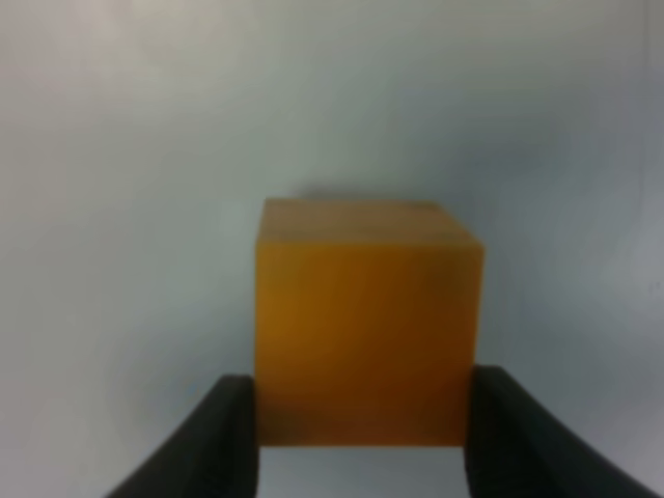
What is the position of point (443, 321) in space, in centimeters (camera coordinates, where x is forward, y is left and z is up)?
(11.0, -1.9, -1.2)

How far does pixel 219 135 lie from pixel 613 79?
105 millimetres

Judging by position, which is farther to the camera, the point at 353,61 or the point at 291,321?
the point at 353,61

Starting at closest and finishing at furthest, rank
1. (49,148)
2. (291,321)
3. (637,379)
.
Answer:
(291,321)
(49,148)
(637,379)

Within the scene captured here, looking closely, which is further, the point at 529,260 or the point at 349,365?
the point at 529,260

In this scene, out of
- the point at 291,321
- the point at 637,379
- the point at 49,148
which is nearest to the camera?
the point at 291,321

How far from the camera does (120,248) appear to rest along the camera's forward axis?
6.68 inches

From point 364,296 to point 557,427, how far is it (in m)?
0.04

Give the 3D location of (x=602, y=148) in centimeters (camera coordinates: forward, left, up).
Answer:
(17.5, -7.3, 2.8)

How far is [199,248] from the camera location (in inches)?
6.76

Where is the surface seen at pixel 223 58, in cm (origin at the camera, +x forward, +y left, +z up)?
(15.9, 2.8, 4.8)

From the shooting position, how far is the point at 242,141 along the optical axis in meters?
0.17

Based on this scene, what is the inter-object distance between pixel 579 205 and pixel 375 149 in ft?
0.20

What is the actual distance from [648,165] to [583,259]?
31mm

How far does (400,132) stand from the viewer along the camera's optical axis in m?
0.17

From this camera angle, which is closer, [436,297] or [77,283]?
[436,297]

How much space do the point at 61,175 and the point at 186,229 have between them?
1.32 inches

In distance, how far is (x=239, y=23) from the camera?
6.19 inches

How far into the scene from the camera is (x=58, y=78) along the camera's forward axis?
0.514 feet

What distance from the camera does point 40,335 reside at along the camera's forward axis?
0.17m

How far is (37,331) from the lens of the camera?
6.85 inches

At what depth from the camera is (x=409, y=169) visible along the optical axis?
6.74 inches

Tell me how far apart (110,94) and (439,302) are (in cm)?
10.1
